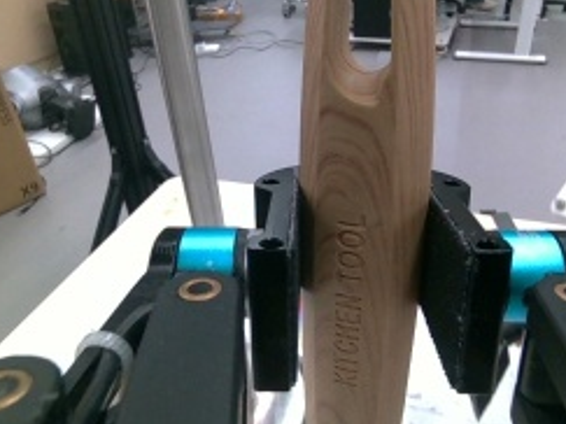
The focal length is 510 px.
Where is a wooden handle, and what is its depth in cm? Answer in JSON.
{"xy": [366, 117], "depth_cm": 8.5}
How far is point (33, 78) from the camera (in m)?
2.214
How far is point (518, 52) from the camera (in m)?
2.917
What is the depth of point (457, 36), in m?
3.375
